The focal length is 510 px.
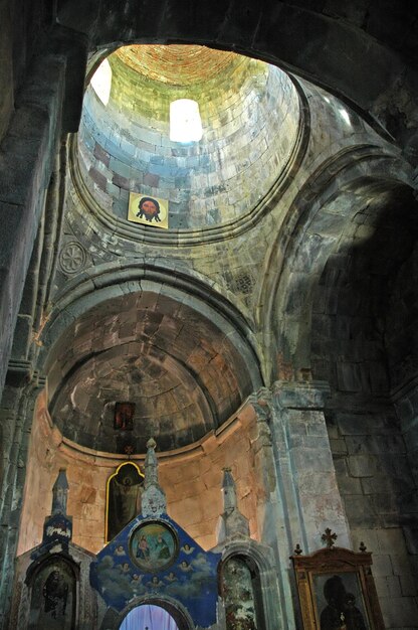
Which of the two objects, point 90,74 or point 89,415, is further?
point 89,415

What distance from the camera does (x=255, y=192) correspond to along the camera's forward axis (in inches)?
423

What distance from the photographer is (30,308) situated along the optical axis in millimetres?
8125

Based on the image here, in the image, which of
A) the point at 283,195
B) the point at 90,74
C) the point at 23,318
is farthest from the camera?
the point at 283,195

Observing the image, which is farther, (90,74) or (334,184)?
(334,184)

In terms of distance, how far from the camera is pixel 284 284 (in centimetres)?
967

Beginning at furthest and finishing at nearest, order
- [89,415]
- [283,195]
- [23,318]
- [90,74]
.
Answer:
[89,415]
[283,195]
[23,318]
[90,74]

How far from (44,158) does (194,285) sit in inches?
251

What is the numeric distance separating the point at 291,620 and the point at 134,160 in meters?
9.43

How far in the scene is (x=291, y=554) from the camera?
7.84 metres

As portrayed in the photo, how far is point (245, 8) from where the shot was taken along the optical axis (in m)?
5.02

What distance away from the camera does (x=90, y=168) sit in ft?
33.8

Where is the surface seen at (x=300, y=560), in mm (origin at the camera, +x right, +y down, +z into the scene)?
(1291, 3436, 7113)

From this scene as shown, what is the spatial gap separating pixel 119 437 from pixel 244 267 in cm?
507

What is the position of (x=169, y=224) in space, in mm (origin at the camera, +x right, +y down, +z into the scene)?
(-855, -1937, 10914)

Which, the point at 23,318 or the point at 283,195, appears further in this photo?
the point at 283,195

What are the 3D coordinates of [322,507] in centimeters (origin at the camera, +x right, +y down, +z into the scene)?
(180, 306, 806)

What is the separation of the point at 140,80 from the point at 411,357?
9.37 metres

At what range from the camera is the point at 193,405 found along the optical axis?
11836 millimetres

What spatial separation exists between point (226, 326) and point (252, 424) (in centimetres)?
194

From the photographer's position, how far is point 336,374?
400 inches

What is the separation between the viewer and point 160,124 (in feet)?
41.5

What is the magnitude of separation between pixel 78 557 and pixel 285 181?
23.5ft
